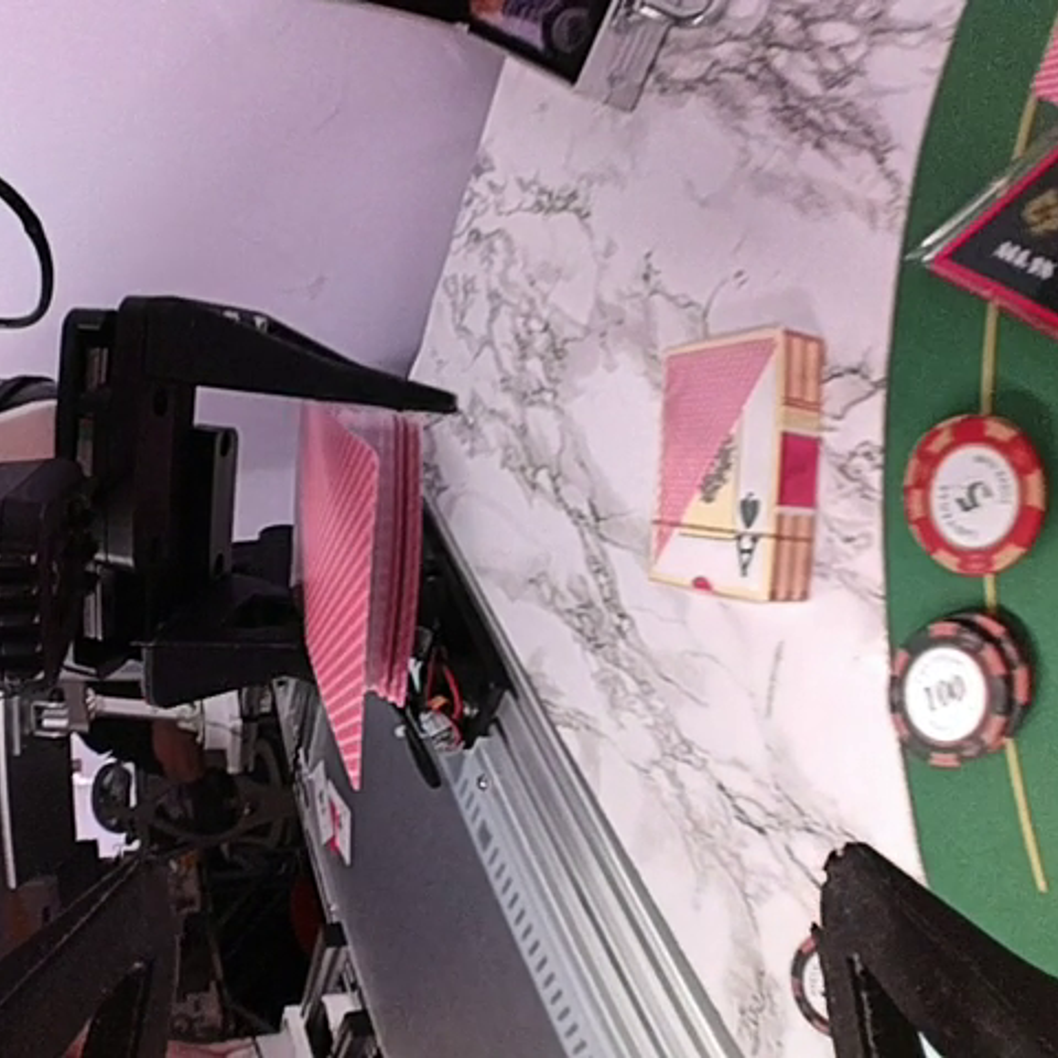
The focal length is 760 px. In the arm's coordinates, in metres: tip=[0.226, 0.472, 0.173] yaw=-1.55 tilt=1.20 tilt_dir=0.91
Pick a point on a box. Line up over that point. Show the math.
Box: pixel (739, 446)
Spot straight below the gripper: (1018, 758)
Error right in the picture: about -0.085 m
Error up in the picture: about 0.103 m
Picture right, in the arm's axes = (cos(yaw), sin(yaw)) = (cos(-1.55), sin(-1.55)) = (0.021, -1.000)
Picture up, in the arm's axes = (-sin(yaw), cos(yaw)) = (1.000, 0.021)
Move = error right * picture right + error up * picture up = -0.085 * (0.021, -1.000) + 0.103 * (1.000, 0.021) = (0.101, 0.087) m
Target = tip + move = (0.226, 0.472) + (0.101, 0.087) = (0.327, 0.559) m
Length of the move = sqrt(0.101^2 + 0.087^2) = 0.133 m
Already lined up (within 0.02 m)? 0.133 >= 0.02, so no
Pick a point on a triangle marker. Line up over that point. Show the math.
Triangle marker: pixel (1023, 243)
Spot straight below the gripper: (1018, 758)
Error right in the picture: about 0.026 m
Error up in the picture: about 0.135 m
Picture right, in the arm's axes = (cos(yaw), sin(yaw)) = (cos(-1.55), sin(-1.55)) = (0.021, -1.000)
Picture up, in the arm's axes = (-sin(yaw), cos(yaw)) = (1.000, 0.021)
Move = error right * picture right + error up * picture up = 0.026 * (0.021, -1.000) + 0.135 * (1.000, 0.021) = (0.136, -0.023) m
Target = tip + move = (0.226, 0.472) + (0.136, -0.023) = (0.362, 0.449) m
Length of the move = sqrt(0.136^2 + (-0.023)^2) = 0.138 m
Already lined up (within 0.02 m)? 0.138 >= 0.02, so no
